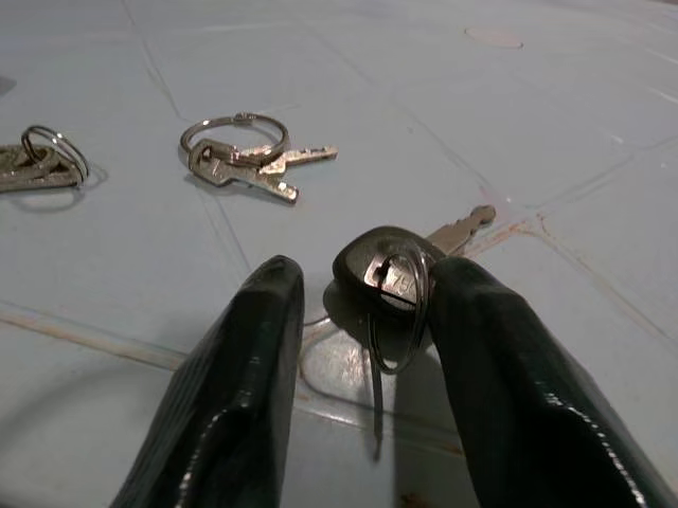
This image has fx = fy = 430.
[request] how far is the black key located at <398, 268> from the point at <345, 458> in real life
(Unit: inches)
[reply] 1.9 in
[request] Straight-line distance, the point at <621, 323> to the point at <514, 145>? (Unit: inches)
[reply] 3.9 in
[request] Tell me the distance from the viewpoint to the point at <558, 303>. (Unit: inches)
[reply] 5.1 in
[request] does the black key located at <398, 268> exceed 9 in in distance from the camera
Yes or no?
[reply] no
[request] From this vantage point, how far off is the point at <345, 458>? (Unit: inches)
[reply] 3.5 in
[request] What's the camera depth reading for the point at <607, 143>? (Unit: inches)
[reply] 8.5 in
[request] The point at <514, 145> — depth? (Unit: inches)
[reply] 7.8 in
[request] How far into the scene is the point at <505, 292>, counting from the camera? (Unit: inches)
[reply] 3.0 in
